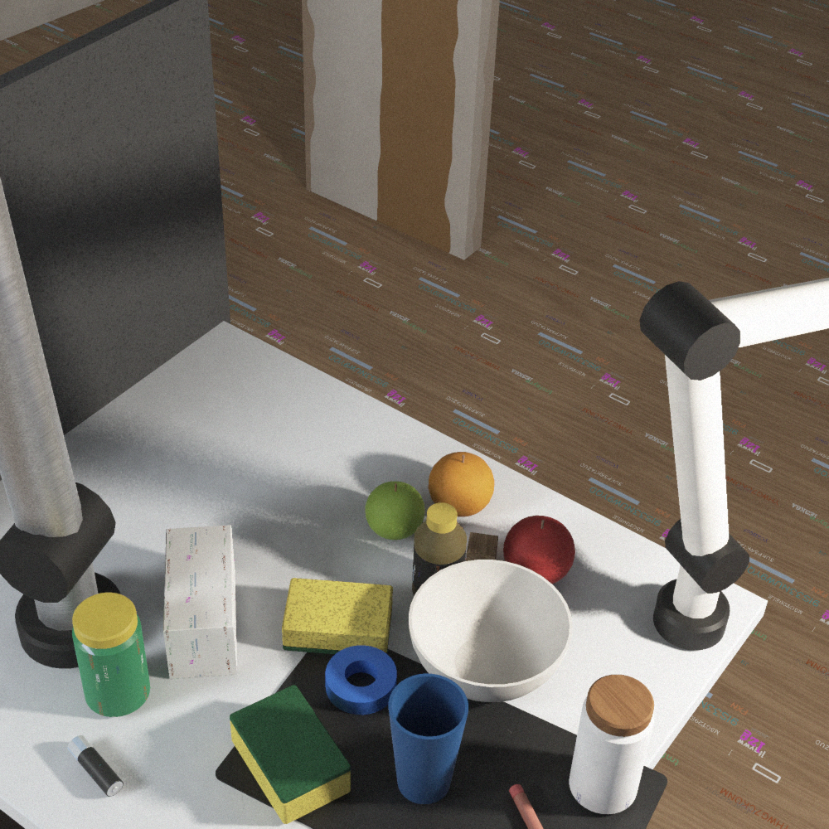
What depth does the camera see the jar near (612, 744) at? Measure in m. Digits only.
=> 1.20
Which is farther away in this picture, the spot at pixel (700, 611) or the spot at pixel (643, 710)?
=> spot at pixel (700, 611)
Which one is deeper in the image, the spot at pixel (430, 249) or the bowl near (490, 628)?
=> spot at pixel (430, 249)
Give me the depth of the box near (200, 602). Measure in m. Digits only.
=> 1.35
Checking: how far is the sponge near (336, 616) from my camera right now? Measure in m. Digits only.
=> 1.39
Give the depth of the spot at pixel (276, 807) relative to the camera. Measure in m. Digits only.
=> 1.26
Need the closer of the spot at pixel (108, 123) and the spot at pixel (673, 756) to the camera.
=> spot at pixel (108, 123)
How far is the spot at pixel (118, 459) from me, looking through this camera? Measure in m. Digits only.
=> 1.60
